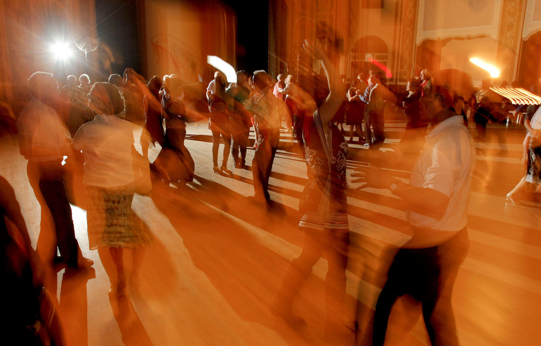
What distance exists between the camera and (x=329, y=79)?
6.97 ft

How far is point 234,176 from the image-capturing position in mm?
6520

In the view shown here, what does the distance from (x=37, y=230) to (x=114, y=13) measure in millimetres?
16243

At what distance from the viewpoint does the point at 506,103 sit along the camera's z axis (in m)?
11.7

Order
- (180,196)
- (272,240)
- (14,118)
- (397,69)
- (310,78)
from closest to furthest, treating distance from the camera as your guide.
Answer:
(310,78), (272,240), (180,196), (14,118), (397,69)

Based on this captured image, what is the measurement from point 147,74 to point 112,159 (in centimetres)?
1700

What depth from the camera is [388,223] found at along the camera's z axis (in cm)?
439

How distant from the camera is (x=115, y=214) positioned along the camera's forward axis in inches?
105

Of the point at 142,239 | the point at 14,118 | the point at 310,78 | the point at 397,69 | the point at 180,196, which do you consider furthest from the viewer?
the point at 397,69

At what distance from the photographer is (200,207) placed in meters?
4.90

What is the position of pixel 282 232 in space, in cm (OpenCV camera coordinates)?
(13, 64, 412)

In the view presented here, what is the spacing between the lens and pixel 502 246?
12.2ft

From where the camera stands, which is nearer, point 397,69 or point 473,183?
point 473,183

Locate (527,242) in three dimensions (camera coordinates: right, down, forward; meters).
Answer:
(2.61, 0.70, 3.85)

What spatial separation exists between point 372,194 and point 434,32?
13.7 m

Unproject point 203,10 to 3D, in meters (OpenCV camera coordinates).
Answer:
(-3.20, -7.71, 18.03)

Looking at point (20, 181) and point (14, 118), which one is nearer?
point (20, 181)

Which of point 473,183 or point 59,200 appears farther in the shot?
point 473,183

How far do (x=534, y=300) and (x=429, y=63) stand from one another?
16.1m

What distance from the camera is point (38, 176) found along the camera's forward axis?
9.86ft

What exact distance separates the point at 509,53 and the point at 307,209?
15.9 meters

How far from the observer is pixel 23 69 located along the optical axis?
50.5ft

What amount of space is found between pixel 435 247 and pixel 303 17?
1802 centimetres
